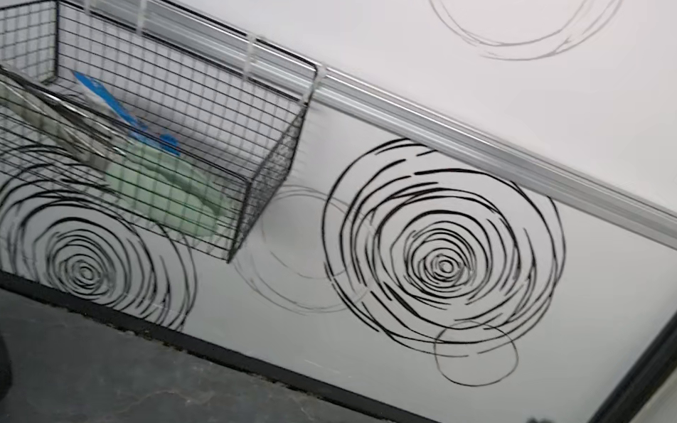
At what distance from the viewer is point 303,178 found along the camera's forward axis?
61.4 centimetres

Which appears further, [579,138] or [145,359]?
[145,359]

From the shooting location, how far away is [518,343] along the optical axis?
2.126 feet

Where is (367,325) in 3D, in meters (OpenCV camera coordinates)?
(0.048, 0.151, 0.701)

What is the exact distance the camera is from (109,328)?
73.2 centimetres

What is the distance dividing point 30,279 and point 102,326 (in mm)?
144

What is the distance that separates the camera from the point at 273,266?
2.279 ft

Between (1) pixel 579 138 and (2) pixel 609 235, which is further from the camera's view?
(2) pixel 609 235

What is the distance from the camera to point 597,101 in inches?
18.09

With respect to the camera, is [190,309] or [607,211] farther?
[190,309]

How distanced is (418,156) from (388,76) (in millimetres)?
98

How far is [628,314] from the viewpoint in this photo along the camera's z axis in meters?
0.579

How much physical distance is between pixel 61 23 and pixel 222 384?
1.464 ft

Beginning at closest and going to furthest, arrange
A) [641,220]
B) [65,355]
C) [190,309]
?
[641,220] < [65,355] < [190,309]

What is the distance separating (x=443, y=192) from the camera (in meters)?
0.569

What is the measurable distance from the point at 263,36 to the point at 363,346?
0.423 meters

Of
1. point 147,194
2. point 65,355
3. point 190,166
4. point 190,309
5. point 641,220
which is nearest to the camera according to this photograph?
point 147,194

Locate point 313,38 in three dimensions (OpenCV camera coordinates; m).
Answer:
(-0.023, -0.174, 0.514)

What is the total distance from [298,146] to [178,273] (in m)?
0.299

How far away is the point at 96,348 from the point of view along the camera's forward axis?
2.319ft

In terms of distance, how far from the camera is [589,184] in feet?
1.621

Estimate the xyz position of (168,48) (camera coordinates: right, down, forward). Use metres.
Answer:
(-0.173, -0.164, 0.543)

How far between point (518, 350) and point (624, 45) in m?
0.412
